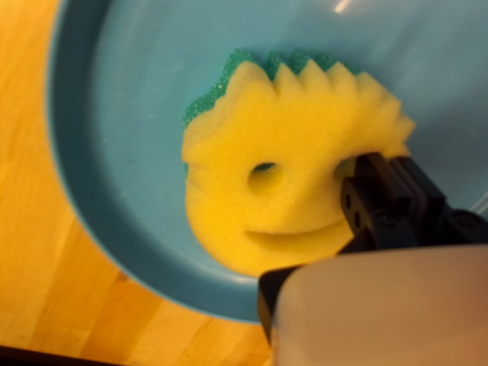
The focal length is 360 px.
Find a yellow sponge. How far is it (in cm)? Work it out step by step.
Position in the image: (292, 135)
Edge pixels: (213, 257), (343, 65)
Size in the image = sqrt((343 - 213)^2 + (257 - 65)^2) = 232 px
Actual size ≈ 9.6 cm
Distance from the camera = focal length * actual size / size in the image = 360 * 9.6 / 232 = 14.9 cm
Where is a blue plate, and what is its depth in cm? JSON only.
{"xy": [71, 155], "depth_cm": 15.3}
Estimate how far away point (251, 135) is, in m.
0.134
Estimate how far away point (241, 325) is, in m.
0.266
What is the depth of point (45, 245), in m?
0.204
